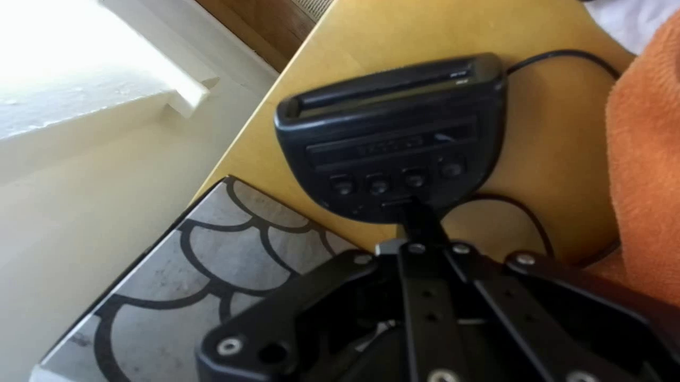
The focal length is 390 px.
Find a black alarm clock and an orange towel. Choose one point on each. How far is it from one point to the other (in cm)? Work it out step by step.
Black alarm clock: pixel (390, 134), depth ≈ 15.4 cm
Orange towel: pixel (643, 105), depth ≈ 14.3 cm
Difference across the image ≈ 9.2 cm
Depth difference = 15.4 - 14.3 = 1.1 cm
Straight-line distance = sqrt(difference across the image^2 + depth difference^2) = sqrt(9.2^2 + 1.1^2) = 9.3 cm
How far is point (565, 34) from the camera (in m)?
0.174
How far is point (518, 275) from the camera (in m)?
0.114
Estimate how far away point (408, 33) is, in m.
0.181
